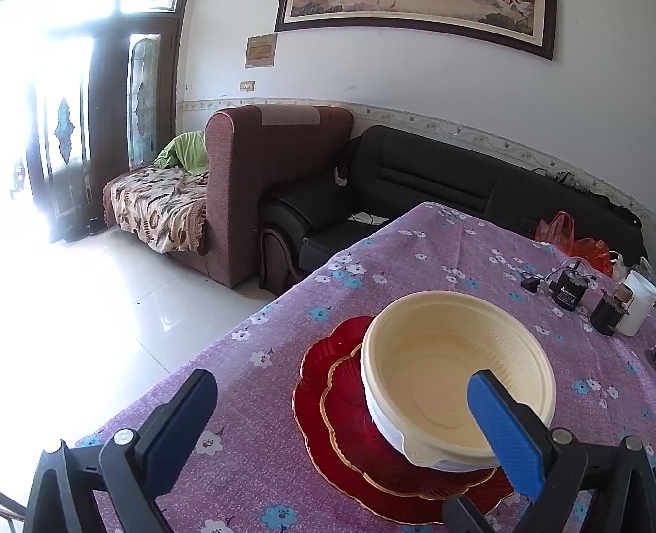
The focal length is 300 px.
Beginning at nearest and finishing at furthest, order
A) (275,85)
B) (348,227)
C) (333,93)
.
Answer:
(348,227)
(333,93)
(275,85)

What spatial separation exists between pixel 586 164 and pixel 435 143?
3.126ft

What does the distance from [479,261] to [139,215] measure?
199.8 cm

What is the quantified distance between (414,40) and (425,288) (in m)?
1.807

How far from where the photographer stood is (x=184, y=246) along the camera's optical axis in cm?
152.3

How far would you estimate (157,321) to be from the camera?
4.362ft

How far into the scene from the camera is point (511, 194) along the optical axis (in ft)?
4.234

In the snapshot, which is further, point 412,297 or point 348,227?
point 348,227

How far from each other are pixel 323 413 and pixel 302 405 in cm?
2.0

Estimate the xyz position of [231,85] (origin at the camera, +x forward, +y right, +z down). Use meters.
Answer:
(2.247, -0.886, -1.645)

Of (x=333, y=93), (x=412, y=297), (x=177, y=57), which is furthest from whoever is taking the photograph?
(x=177, y=57)

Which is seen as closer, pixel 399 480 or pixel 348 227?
pixel 399 480

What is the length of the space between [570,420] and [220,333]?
1.368 meters

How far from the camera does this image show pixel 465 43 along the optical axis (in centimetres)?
126.3

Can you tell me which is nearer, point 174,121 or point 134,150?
point 134,150

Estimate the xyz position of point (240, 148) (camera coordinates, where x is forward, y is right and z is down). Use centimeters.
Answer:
(117.2, -37.5, -50.8)

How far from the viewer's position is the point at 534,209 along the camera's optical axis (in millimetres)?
1233

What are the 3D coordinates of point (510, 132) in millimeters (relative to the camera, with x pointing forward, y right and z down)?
(1374, 1047, -801)

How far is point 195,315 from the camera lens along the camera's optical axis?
140.1 cm

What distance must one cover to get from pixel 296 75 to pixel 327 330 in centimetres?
223.1

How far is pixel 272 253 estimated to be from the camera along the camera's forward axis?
4.952 feet

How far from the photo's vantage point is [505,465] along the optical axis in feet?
0.211

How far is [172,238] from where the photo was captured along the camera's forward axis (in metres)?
1.556
